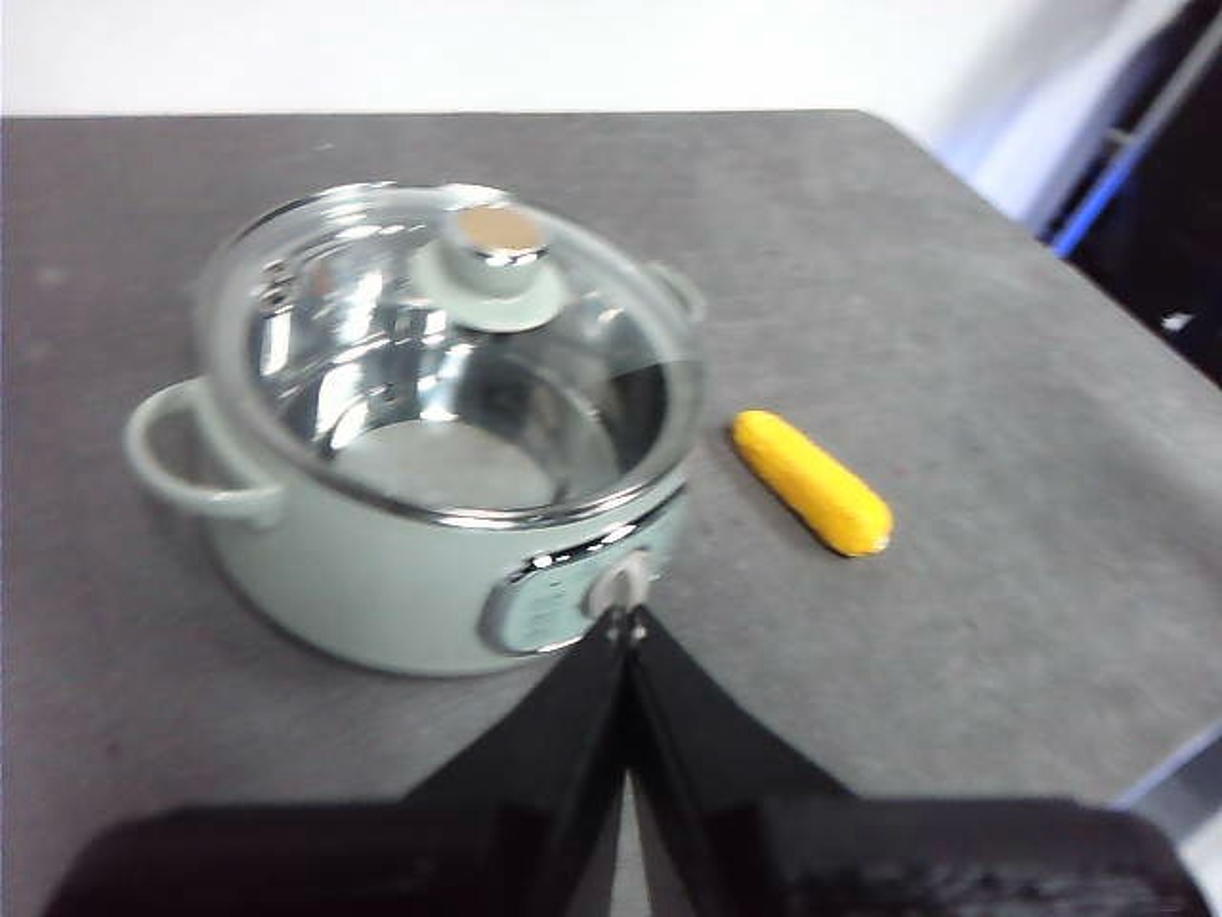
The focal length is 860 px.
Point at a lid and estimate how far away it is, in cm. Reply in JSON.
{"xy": [449, 354], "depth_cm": 50.5}
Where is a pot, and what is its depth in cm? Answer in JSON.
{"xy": [438, 516], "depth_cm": 33.8}
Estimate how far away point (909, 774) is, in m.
0.476
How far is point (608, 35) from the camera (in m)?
0.900
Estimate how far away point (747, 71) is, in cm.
103.4
